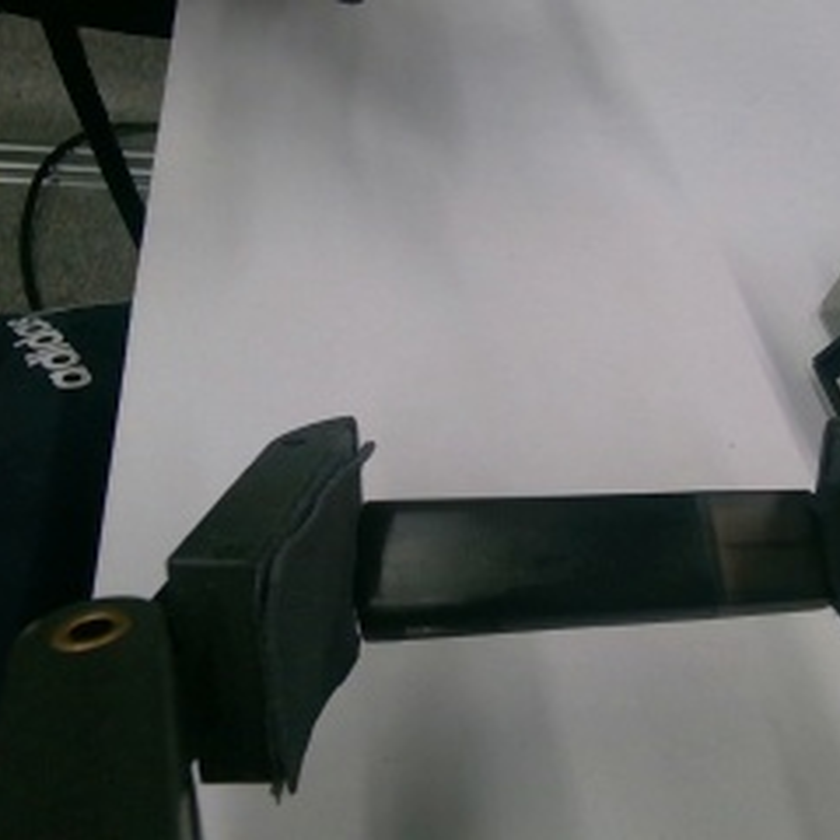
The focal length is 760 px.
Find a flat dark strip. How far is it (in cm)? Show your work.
Location: (582, 561)
Opposite edges: (358, 571), (819, 556)
Apparent span = √((819 - 358)² + (571 - 556)²) = 461 px
True span ≈ 5.2 cm
Depth = focal length · true span / apparent span = 760 · 5.2 / 461 = 8.6 cm
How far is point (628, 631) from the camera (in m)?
0.15
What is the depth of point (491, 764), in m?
0.13
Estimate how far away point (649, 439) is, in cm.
18.3
